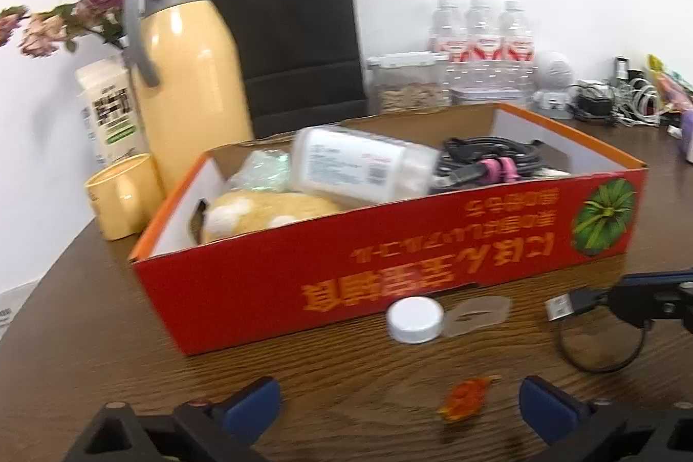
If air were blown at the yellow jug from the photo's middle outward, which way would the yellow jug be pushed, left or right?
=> Left
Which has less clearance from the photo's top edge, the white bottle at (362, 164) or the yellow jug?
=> The yellow jug
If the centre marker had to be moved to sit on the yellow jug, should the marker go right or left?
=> Left
